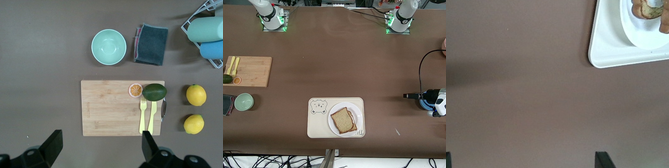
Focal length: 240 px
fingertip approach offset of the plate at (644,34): 12 inches.
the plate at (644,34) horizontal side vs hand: Right.
